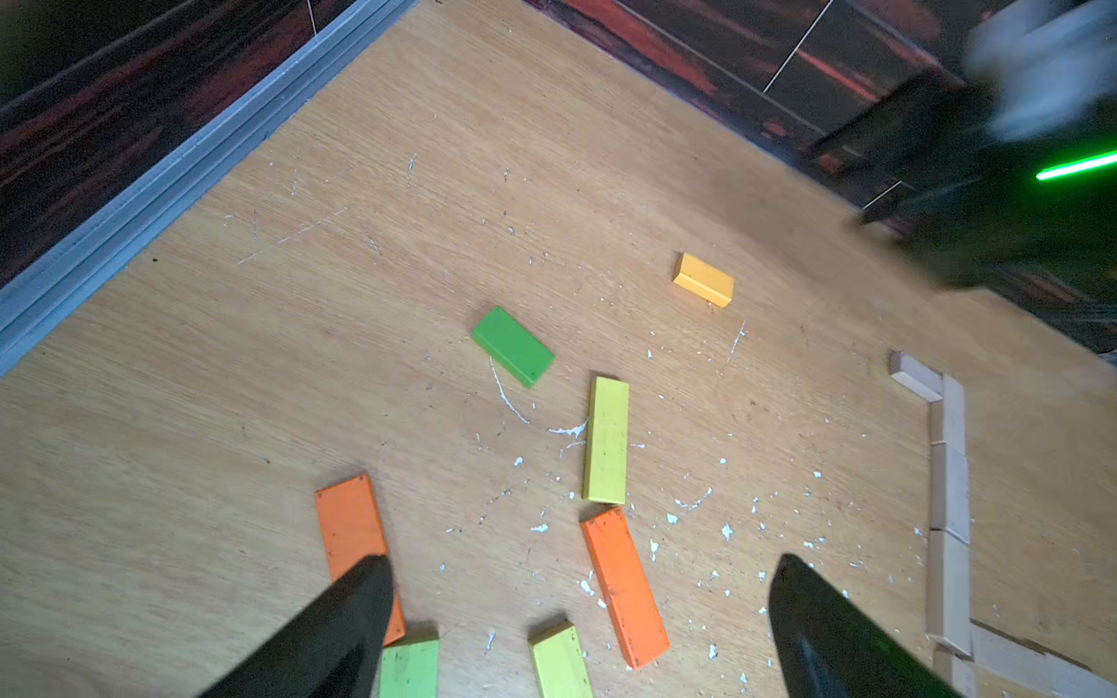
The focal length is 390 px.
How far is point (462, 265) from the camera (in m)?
0.325
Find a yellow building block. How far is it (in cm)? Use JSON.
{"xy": [556, 648], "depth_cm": 23.9}
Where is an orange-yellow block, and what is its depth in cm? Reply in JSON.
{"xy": [637, 623], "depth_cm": 25.7}
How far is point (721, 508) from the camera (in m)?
0.319
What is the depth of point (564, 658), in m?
0.239
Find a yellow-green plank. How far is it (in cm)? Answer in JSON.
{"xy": [409, 662], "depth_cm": 21.4}
